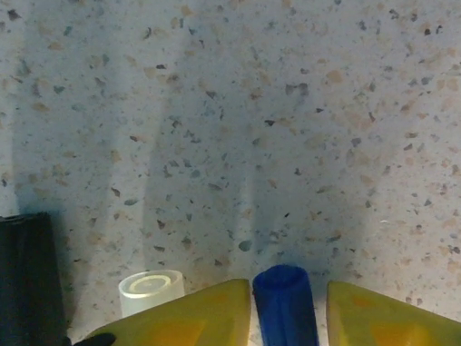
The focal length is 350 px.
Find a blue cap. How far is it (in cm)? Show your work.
Location: (285, 316)
Edges: (261, 333), (316, 324)
Apparent span = √((316 - 261)² + (333 - 324)²) = 56 px
Actual span ≈ 1.5 cm
Distance from the camera = focal length · actual span / apparent span = 350 · 1.5 / 56 = 9.4 cm
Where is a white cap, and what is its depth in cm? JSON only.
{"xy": [152, 287], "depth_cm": 9.1}
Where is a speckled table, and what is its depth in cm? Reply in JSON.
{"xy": [356, 89], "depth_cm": 9.2}
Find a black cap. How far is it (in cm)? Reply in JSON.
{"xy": [24, 293], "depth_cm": 8.2}
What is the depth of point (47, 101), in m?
0.087
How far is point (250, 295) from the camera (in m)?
0.091
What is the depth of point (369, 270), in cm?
9.9
